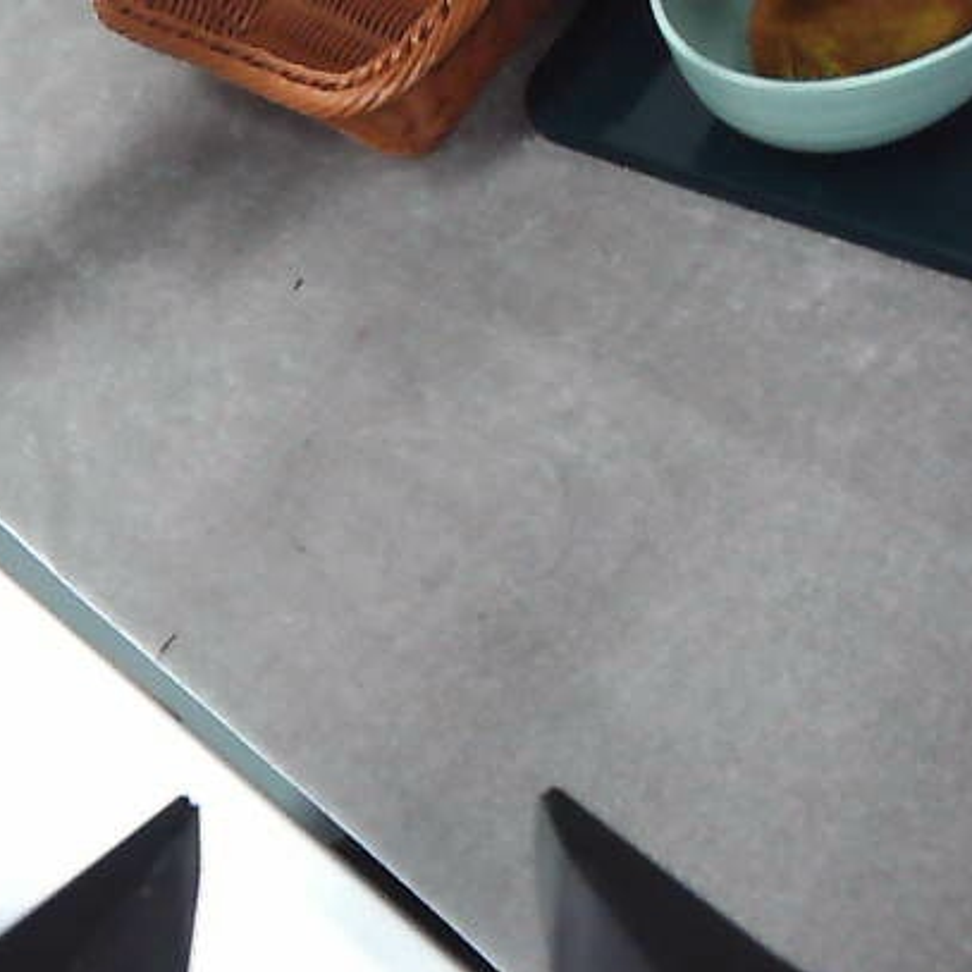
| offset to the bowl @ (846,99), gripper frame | right by 13.8 centimeters, up by 8.6 centimeters, forward by 23.3 centimeters |
